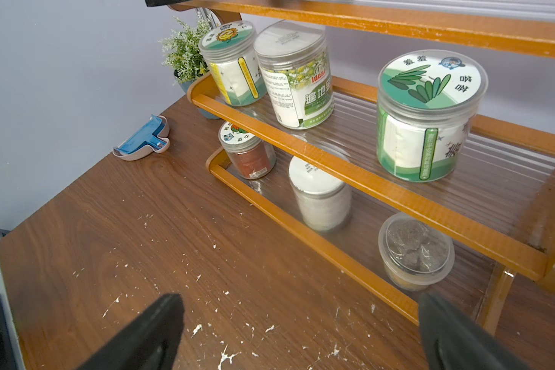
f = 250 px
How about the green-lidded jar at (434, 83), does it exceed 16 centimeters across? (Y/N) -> N
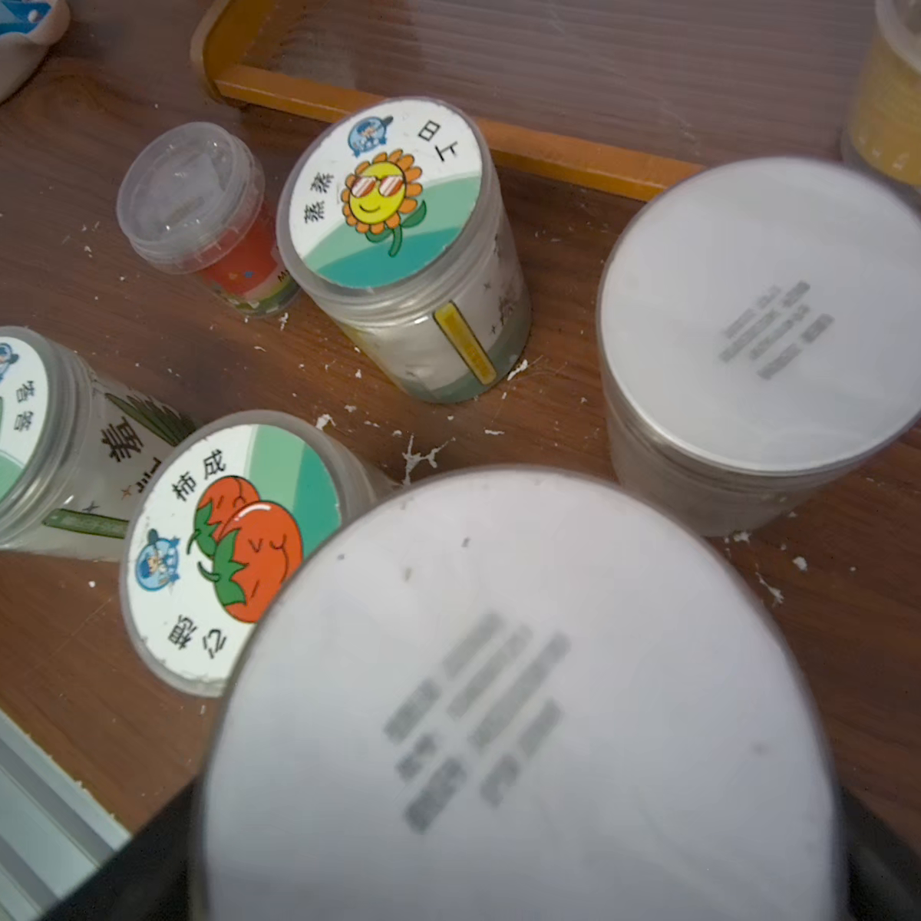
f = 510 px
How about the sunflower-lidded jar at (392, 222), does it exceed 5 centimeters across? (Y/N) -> Y
